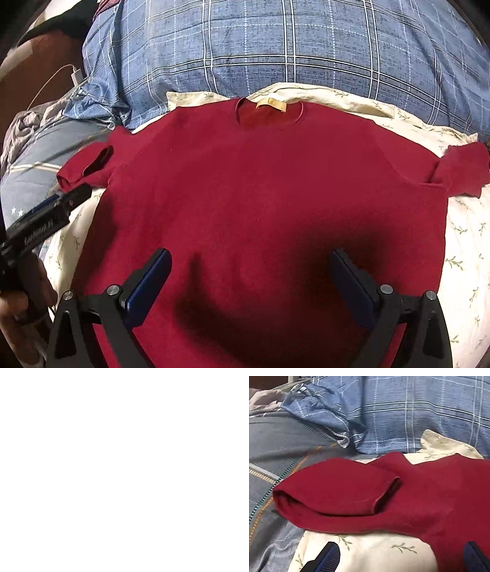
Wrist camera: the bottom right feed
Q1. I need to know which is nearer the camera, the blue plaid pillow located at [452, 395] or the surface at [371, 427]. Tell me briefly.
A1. The blue plaid pillow located at [452, 395].

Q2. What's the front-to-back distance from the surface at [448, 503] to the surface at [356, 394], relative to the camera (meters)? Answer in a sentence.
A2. It's 0.174 metres deeper.

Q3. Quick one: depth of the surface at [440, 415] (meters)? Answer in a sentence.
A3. I'd say 0.289 metres.

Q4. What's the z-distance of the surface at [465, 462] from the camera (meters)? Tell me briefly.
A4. Approximately 0.220 metres.

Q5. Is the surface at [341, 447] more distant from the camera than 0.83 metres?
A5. No

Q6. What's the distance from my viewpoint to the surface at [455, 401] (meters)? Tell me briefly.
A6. Roughly 0.271 metres from the viewpoint.

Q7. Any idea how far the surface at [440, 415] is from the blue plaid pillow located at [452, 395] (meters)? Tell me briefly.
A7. About 0.052 metres, straight-line.

